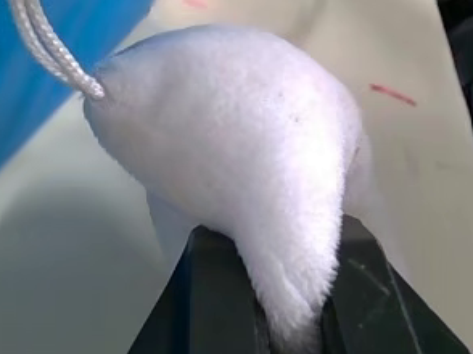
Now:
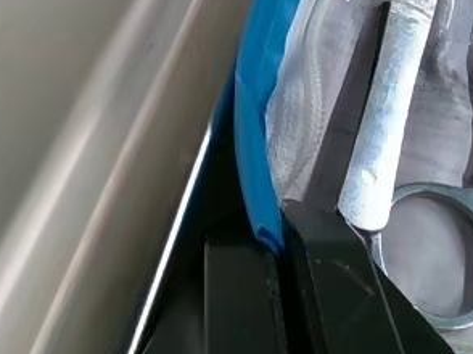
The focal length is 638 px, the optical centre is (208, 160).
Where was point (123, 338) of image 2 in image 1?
on the gripper
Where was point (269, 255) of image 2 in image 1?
on the gripper
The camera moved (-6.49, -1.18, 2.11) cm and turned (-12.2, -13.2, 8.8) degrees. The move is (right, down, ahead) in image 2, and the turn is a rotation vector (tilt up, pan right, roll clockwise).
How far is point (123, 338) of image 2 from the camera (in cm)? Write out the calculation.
Same point in image 1: it moves with the camera, so can't triangulate
Estimated depth ≈ 8.0 cm
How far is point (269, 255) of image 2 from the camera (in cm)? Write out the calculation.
Same point in image 1: it moves with the camera, so can't triangulate
Estimated depth ≈ 7.5 cm
